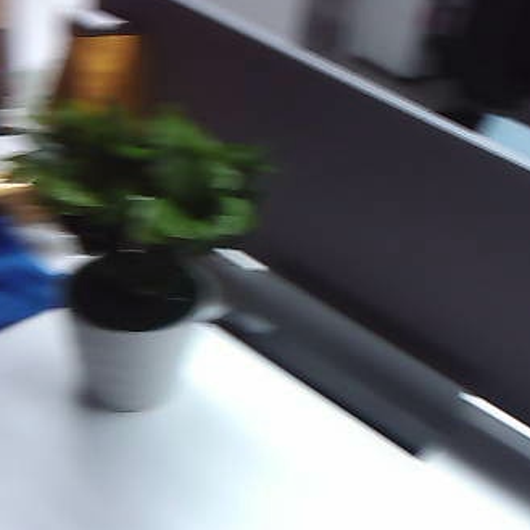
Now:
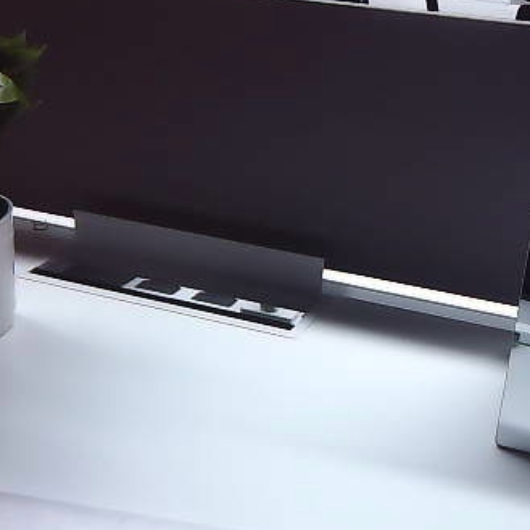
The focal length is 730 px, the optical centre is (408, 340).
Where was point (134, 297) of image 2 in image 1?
[291, 378]
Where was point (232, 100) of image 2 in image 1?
[431, 227]
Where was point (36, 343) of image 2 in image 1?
[198, 418]
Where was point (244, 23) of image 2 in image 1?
[464, 168]
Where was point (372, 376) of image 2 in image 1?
out of view
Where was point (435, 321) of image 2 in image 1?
out of view
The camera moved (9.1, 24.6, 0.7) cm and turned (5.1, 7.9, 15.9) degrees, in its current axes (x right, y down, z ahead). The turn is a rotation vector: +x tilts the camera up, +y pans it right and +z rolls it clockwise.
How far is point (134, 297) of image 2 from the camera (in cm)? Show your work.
Same point in image 1: (291, 378)
Lens distortion: small
With the camera's turn undone = (291, 378) rotated by (-5.1, -7.9, -15.9) degrees = (209, 491)
Disparity in y = 491 - 297 = 194 px
Pixels from centre = 491 - 340 = 151 px
Depth = (focal length × move down - pixels from centre × move ahead) / disparity = (730 × 24.6 - 151 × 0.7) / 194 = (17958 - 105.7) / 194 = 17852.3 / 194 = 92.0 cm
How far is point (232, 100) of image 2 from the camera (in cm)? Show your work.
Same point in image 1: (431, 227)
Lens distortion: small
With the camera's turn undone = (431, 227) rotated by (-5.1, -7.9, -15.9) degrees = (309, 303)
Disparity in y = 303 - 100 = 203 px
Pixels from centre = 303 - 340 = -37 px
Depth = (focal length × move down - pixels from centre × move ahead) / disparity = (730 × 24.6 - (-37) × 0.7) / 203 = (17958 - (-25.9)) / 203 = 17983.9 / 203 = 88.6 cm
